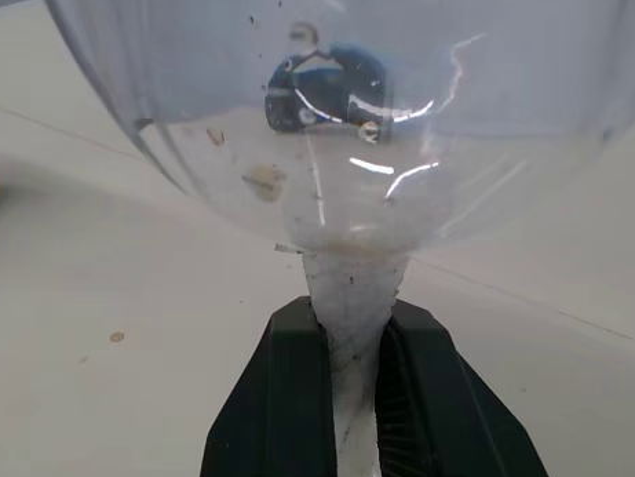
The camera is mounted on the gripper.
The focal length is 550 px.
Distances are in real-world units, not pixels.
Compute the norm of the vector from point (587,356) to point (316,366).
About 131 millimeters, straight-line.
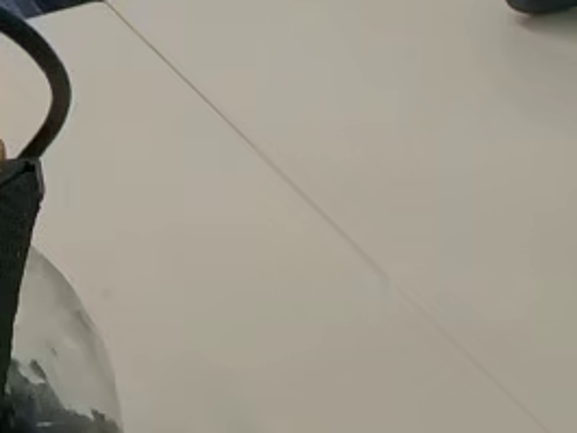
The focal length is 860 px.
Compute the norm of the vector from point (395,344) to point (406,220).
About 85 millimeters, straight-line.
